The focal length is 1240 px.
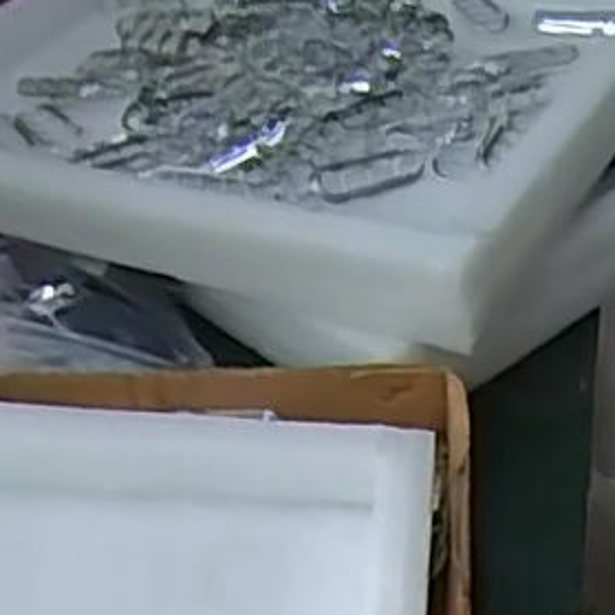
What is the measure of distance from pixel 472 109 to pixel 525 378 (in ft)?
0.434

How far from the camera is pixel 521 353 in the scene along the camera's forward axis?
1.885ft

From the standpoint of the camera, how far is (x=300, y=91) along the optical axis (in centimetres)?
61.7

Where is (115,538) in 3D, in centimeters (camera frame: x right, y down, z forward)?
(-6.6, 8.0, 43.5)

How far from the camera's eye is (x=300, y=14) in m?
0.682

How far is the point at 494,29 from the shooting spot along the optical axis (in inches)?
26.17

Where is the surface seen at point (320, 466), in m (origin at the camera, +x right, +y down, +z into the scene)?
(0.005, 0.056, 0.438)

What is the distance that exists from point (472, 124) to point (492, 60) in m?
0.065

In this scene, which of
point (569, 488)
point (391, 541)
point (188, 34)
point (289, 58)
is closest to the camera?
point (391, 541)

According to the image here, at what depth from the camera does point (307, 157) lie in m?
0.585

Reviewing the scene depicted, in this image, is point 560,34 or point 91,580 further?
point 560,34

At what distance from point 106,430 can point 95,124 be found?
22.6cm

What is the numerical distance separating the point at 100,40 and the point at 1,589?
375 millimetres

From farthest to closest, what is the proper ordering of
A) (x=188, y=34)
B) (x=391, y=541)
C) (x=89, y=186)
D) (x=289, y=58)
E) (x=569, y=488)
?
1. (x=188, y=34)
2. (x=289, y=58)
3. (x=89, y=186)
4. (x=569, y=488)
5. (x=391, y=541)

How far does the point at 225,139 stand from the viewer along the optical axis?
1.961 feet

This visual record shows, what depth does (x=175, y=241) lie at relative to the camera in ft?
1.817

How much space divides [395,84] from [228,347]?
0.502ft

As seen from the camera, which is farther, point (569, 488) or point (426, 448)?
point (569, 488)

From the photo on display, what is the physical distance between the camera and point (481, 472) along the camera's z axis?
0.517 meters

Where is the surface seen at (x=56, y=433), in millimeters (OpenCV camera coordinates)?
(-90, 46, 460)

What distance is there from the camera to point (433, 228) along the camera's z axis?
0.504 meters

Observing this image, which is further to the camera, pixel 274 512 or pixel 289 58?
pixel 289 58

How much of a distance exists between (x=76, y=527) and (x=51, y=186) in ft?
0.626
